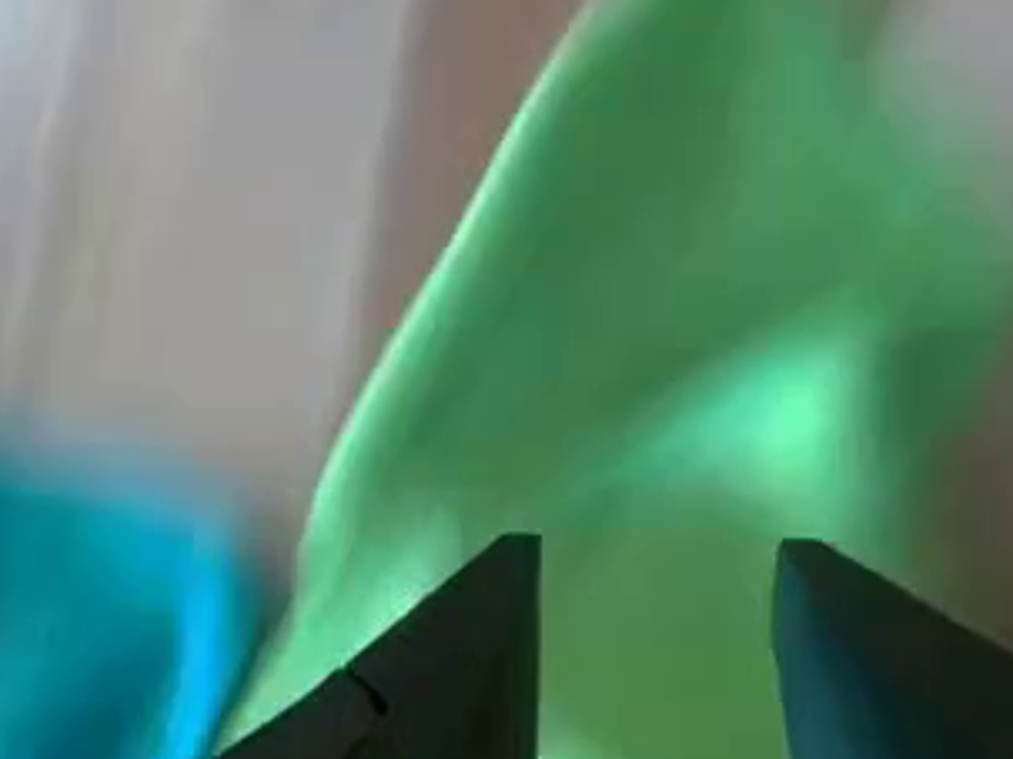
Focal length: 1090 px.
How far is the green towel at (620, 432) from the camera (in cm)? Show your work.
Physical size ~ 9.2 cm
Edges: (376, 374), (916, 503)
Apparent size = sqrt((916 - 376)**2 + (503 - 374)**2) = 555 px
Depth = focal length * physical size / apparent size = 1090 * 9.2 / 555 = 18.1 cm
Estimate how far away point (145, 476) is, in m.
0.204
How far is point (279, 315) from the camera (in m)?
0.199
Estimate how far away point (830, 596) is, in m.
0.090
